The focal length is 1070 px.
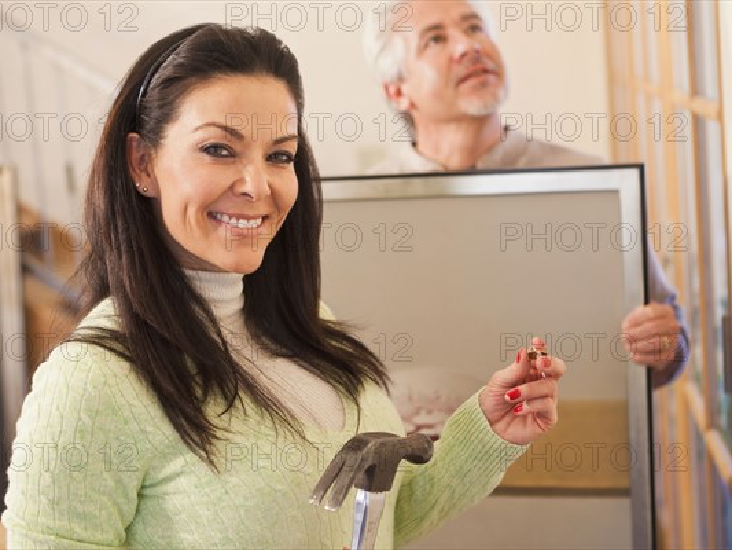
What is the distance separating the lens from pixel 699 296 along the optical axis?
2.39 m

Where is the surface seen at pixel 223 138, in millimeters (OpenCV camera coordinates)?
(-179, -171, 1343)

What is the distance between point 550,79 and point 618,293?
2.43ft

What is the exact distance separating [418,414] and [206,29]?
3.53ft

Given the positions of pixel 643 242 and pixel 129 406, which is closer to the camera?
pixel 129 406

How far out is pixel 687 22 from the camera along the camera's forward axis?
85.9 inches

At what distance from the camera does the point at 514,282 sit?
217cm

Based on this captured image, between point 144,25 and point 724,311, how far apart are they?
5.41 feet

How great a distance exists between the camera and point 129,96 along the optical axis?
53.9 inches

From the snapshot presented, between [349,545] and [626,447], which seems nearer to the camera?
[349,545]

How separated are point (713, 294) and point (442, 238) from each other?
584 mm

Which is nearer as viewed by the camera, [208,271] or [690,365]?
[208,271]

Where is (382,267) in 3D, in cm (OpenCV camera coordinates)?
(3, -2, 222)

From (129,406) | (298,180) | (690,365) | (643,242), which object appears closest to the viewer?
(129,406)

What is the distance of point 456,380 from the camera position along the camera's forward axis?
219 cm

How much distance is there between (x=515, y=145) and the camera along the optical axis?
2.37 m

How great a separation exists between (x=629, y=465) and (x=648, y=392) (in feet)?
0.49

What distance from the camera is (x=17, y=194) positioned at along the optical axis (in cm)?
301

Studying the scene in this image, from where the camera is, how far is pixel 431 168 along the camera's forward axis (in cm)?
238

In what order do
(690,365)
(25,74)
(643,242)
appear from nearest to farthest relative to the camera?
(643,242) < (690,365) < (25,74)

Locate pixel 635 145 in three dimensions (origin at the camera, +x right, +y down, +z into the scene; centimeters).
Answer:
(69, -33, 275)

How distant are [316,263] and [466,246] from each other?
649 mm

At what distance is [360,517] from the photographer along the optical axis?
1.28 m
